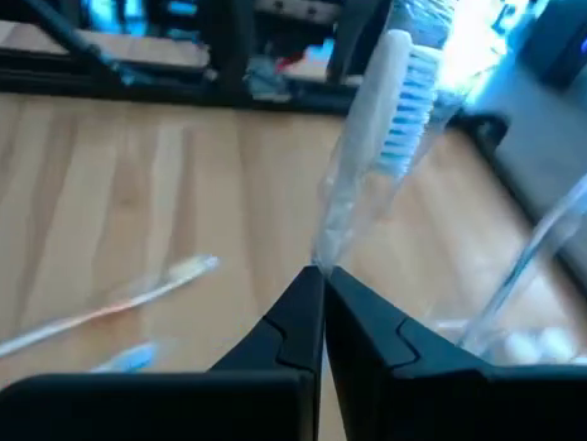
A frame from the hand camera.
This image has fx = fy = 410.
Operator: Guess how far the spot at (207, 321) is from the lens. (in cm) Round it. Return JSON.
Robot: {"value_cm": 34}
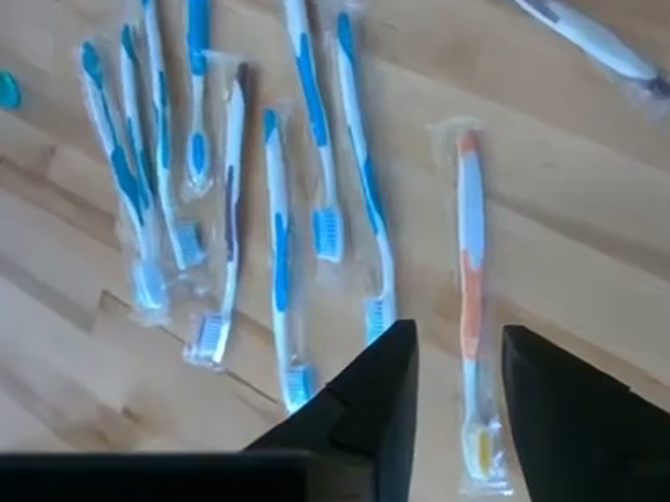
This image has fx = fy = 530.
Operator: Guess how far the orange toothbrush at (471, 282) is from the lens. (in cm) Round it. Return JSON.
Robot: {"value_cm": 28}
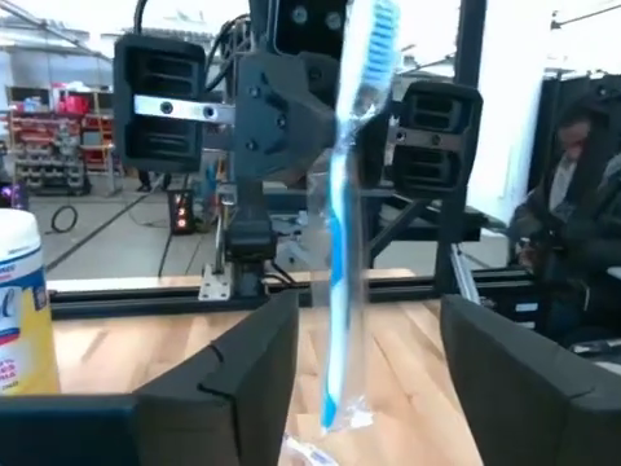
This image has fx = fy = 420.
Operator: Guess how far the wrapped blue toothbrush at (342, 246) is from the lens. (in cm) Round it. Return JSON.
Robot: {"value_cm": 16}
